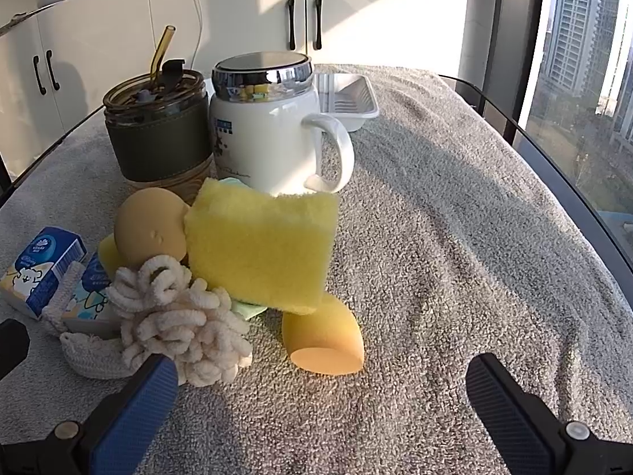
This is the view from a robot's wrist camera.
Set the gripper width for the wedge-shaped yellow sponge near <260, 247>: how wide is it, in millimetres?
64 mm
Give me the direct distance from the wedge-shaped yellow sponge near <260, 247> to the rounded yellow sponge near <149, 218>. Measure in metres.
0.053 m
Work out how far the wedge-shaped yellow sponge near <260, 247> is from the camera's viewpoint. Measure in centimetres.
14.5 cm
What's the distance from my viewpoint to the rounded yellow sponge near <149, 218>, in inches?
5.6 in
